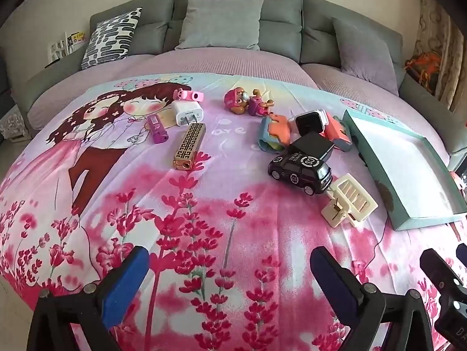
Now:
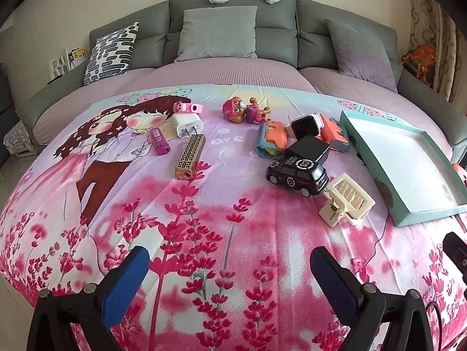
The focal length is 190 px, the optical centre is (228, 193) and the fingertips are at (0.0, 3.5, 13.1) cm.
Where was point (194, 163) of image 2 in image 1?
[194, 153]
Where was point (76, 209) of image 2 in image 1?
[67, 198]
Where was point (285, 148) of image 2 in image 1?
[289, 143]
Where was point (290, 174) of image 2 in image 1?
[295, 171]
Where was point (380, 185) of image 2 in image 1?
[381, 187]
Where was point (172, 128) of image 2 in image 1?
[171, 116]
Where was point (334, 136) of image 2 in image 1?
[338, 135]
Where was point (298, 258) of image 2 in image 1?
[300, 258]
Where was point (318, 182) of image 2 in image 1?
[323, 181]
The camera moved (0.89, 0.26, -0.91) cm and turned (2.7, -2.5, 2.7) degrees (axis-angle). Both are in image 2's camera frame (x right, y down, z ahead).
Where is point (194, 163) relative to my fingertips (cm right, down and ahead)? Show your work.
Same point in image 1: (194, 153)
Lens distortion: small
With the camera's turn undone = (194, 153) rotated by (-2.7, 2.5, -2.7) degrees = (201, 164)
Parallax in x = 201 - 194 = 7 px, too small to triangulate
Depth by eye ≈ 22.1 cm
Right of the camera ≈ -4.1 cm
Down from the camera ≈ -3.6 cm
Offset = (right, down, depth) - fingertips = (-4.1, -3.6, 22.1) - (0.0, 3.5, 13.1) = (-4.1, -7.1, 9.0) cm
Between the fingers? no
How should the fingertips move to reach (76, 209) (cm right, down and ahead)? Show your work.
Same point in image 1: (67, 198)
Lens distortion: too large to triangulate
Depth by eye ≈ 18.7 cm
Right of the camera ≈ -19.8 cm
Down from the camera ≈ 2.1 cm
Offset = (right, down, depth) - fingertips = (-19.8, 2.1, 18.7) - (0.0, 3.5, 13.1) = (-19.8, -1.4, 5.6) cm
Between the fingers? no
